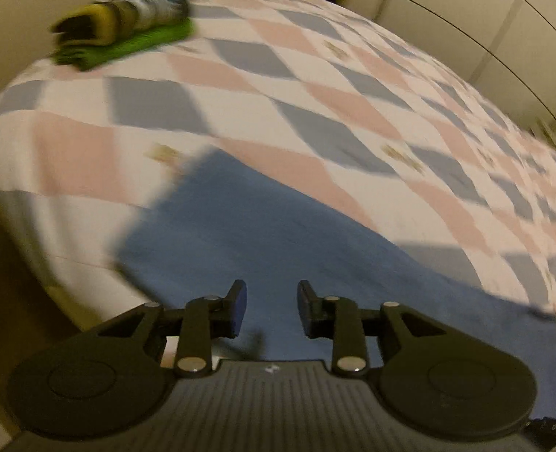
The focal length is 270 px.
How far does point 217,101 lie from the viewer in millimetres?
362

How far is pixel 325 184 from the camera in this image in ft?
1.10

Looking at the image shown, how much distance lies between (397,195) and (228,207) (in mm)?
242

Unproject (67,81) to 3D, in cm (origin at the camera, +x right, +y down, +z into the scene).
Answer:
(-36.1, -24.6, 31.0)

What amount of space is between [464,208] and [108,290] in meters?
0.53

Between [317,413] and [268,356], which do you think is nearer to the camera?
[317,413]

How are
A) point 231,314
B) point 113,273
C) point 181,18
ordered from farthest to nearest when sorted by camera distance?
point 181,18, point 113,273, point 231,314

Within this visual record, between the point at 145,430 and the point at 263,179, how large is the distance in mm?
266

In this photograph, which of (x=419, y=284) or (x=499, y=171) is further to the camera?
(x=499, y=171)

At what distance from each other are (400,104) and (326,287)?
1.628 ft

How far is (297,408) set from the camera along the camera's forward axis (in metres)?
0.05

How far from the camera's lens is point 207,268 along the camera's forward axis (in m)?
0.22

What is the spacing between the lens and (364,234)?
285 mm

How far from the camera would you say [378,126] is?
0.46m

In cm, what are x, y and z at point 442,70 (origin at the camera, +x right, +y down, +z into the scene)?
(68.5, -63.7, 83.6)

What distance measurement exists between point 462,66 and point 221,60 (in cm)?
201.6

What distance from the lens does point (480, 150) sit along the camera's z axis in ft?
1.82

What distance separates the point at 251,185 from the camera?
0.28 meters

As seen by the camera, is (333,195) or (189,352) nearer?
(189,352)

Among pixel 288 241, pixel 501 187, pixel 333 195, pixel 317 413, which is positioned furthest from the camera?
pixel 501 187

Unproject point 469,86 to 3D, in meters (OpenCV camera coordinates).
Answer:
(0.879, -0.630, 0.888)

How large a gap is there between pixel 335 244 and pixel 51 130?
0.37 m

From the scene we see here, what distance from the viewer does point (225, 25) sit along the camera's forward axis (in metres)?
0.53
